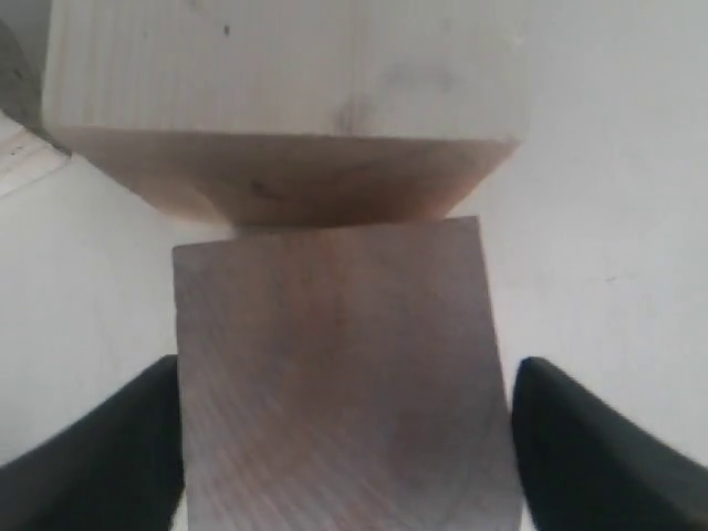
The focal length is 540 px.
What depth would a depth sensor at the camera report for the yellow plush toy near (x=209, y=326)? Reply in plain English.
This image doesn't seem to have a yellow plush toy in it.

